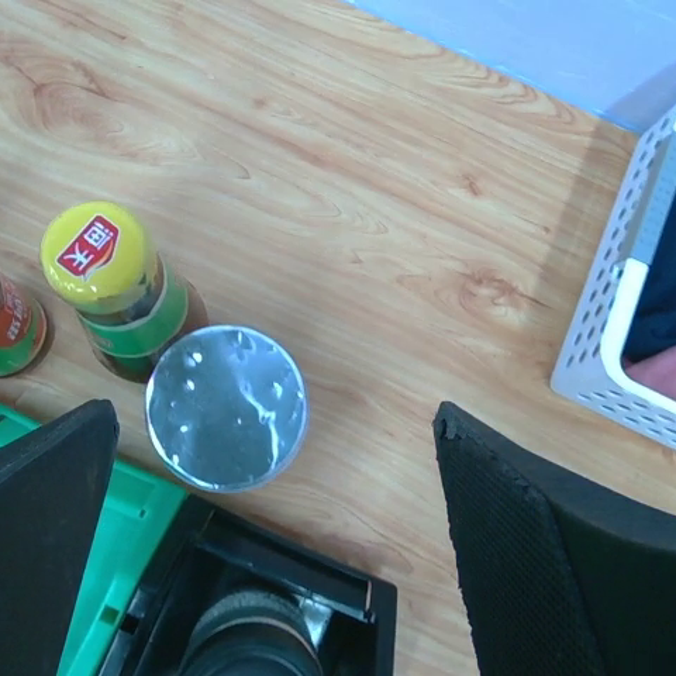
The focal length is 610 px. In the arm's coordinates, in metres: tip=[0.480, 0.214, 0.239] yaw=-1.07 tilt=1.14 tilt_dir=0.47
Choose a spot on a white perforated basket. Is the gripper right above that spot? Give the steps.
White perforated basket: pixel (590, 380)
Spot straight below the gripper: (262, 438)
Error right in the picture ≈ 0.175 m
Error up in the picture ≈ 0.041 m
Picture right, in the arm's axes = (cos(yaw), sin(yaw)) = (cos(-1.07), sin(-1.07)) = (0.480, -0.877)
Picture up, in the arm's axes = (-sin(yaw), cos(yaw)) = (0.877, 0.480)
Move = error right * picture right + error up * picture up = 0.175 * (0.480, -0.877) + 0.041 * (0.877, 0.480) = (0.120, -0.134) m
Target = tip + move = (0.480, 0.214) + (0.120, -0.134) = (0.600, 0.080) m
Distance to move = sqrt(0.120^2 + (-0.134)^2) = 0.180 m
Lined up (within 0.02 m)? 0.180 >= 0.02, so no
